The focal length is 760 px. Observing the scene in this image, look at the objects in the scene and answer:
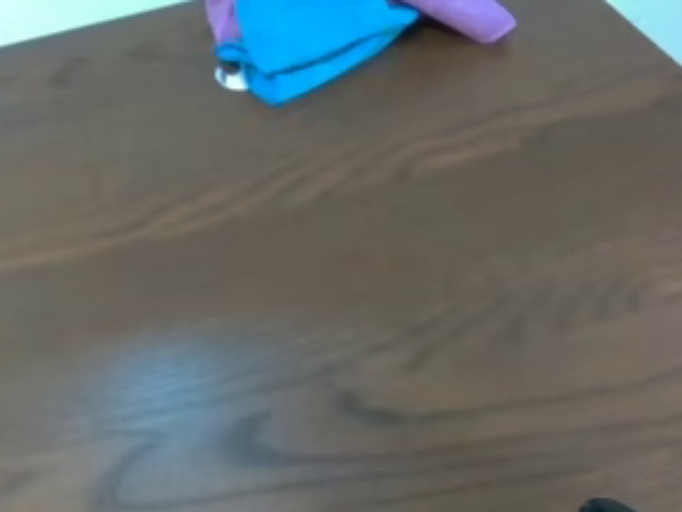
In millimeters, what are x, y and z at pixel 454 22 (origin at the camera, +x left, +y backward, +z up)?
(-102, -758, 220)

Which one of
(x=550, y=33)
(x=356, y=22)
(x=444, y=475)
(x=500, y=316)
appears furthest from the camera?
(x=550, y=33)

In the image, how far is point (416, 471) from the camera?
481 mm

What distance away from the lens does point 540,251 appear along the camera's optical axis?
0.603m

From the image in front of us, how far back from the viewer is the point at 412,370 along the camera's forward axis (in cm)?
52.9

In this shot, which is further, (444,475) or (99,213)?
(99,213)

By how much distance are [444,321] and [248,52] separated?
1.086 feet

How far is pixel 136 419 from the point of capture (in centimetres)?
49.5

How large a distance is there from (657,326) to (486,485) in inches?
6.83

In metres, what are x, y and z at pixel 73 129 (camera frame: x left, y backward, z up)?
(0.255, -0.695, 0.121)

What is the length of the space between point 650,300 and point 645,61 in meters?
0.281

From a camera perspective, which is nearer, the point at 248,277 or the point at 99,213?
the point at 248,277

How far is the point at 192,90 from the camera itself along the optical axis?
0.735 meters

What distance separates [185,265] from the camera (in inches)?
23.05

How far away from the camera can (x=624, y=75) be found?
74.2 centimetres

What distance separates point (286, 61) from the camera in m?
0.711

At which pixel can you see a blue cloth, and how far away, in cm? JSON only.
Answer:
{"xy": [314, 29], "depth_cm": 71.3}

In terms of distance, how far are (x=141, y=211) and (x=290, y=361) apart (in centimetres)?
19.7
